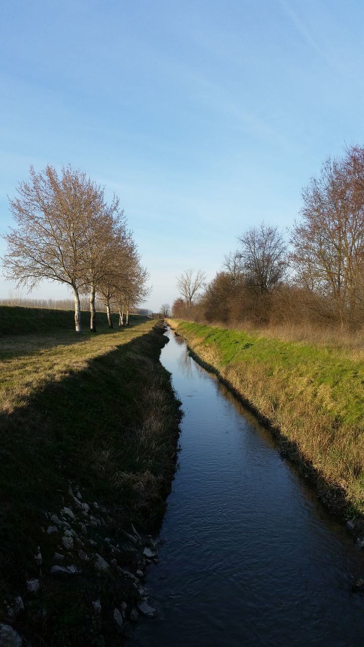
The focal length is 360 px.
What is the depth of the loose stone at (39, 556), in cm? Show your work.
Edge pixels: (37, 547), (41, 564)
Actual size ≈ 21.4 cm
Size in pixels = √((41 - 37)² + (564 - 547)²) = 17 px
Depth = focal length · actual size / size in pixels = 360 · 21.4 / 17 = 453.2 cm
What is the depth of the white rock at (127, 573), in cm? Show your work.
Edge pixels: (117, 568), (138, 580)
Actual size ≈ 38.0 cm
Size in pixels = √((138 - 117)² + (580 - 568)²) = 24 px
Depth = focal length · actual size / size in pixels = 360 · 38.0 / 24 = 570.0 cm
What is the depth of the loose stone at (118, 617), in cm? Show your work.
Edge pixels: (115, 608), (120, 627)
Actual size ≈ 25.6 cm
Size in pixels = √((120 - 115)² + (627 - 608)²) = 20 px
Depth = focal length · actual size / size in pixels = 360 · 25.6 / 20 = 460.8 cm
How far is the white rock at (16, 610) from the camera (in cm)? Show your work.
Edge pixels: (22, 600), (7, 616)
Actual size ≈ 23.2 cm
Size in pixels = √((22 - 7)² + (616 - 600)²) = 22 px
Depth = focal length · actual size / size in pixels = 360 · 23.2 / 22 = 379.6 cm
